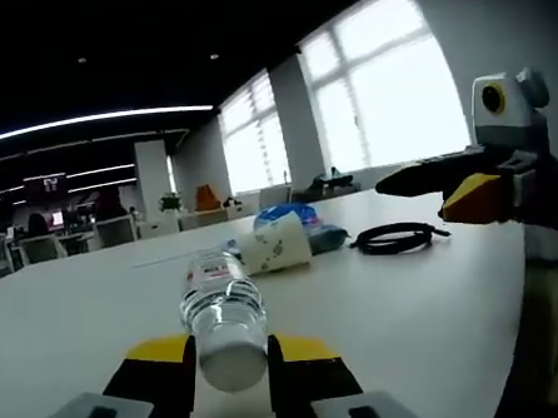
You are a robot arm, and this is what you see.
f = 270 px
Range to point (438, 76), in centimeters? Roughly 188.1 centimeters.
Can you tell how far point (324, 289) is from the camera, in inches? Roughly 11.0 inches from the viewpoint.
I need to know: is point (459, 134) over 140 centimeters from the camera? yes
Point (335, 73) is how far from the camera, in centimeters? It's about 279.0 centimeters away.
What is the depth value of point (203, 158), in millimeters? Depth: 5304 millimeters.
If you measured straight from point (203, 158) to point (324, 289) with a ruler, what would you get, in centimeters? Close to 540.5 centimeters.
